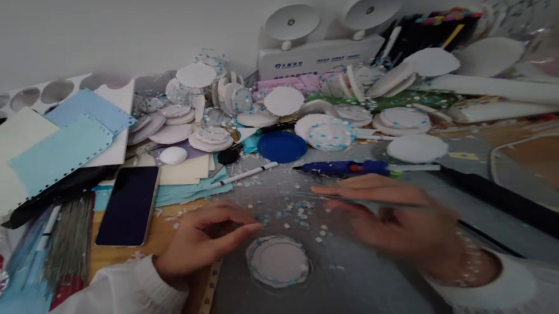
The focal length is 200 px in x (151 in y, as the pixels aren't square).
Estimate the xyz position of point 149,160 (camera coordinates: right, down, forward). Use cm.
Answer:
(-23.3, 0.8, 32.3)

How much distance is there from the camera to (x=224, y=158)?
13.69 inches

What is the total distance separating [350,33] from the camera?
0.46 metres

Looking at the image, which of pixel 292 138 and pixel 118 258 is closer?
pixel 118 258

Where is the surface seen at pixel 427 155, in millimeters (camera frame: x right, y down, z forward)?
(192, -2, 357)

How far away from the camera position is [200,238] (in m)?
0.20

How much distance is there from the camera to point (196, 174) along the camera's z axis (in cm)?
31.5

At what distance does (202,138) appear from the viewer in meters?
0.33

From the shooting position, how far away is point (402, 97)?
469mm

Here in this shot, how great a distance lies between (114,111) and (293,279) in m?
0.43

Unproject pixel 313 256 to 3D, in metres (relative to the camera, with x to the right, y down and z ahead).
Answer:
(0.038, 0.159, 0.268)

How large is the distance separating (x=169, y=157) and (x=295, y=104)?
10.09 inches

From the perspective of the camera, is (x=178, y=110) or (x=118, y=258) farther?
(x=178, y=110)

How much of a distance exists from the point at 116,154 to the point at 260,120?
0.897ft

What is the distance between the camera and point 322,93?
449mm

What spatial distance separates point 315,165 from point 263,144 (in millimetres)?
109

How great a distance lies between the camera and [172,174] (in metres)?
0.31

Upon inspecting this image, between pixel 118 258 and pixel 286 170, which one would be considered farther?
pixel 286 170

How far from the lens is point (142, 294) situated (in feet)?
0.53

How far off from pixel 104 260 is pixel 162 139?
0.835ft

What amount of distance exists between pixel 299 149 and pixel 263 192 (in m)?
0.12
